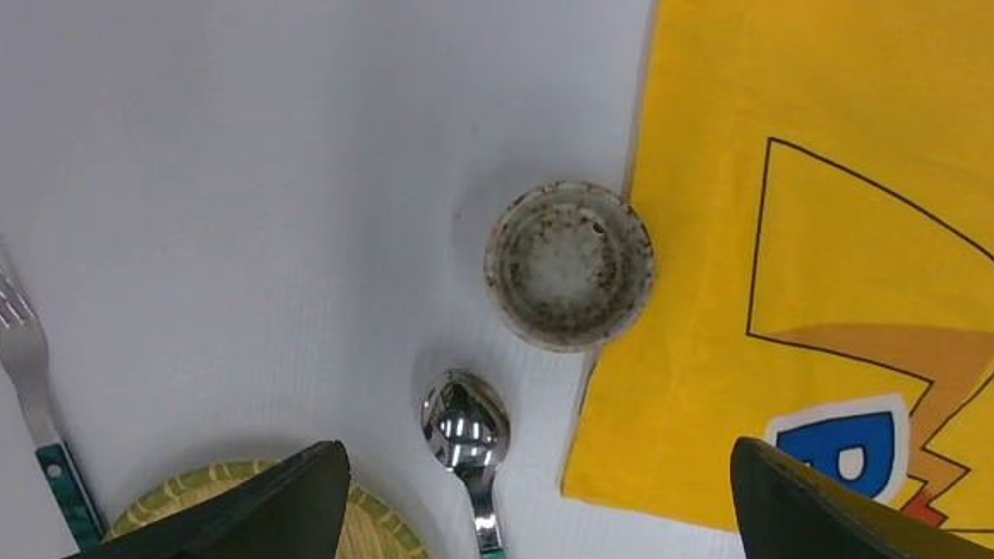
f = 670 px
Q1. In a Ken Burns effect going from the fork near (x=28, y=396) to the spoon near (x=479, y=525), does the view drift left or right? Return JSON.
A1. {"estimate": "right"}

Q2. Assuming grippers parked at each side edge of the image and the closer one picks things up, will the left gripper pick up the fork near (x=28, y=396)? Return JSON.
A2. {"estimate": "yes"}

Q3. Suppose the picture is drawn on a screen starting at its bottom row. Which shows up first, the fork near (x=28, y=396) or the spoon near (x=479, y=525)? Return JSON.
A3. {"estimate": "the spoon"}

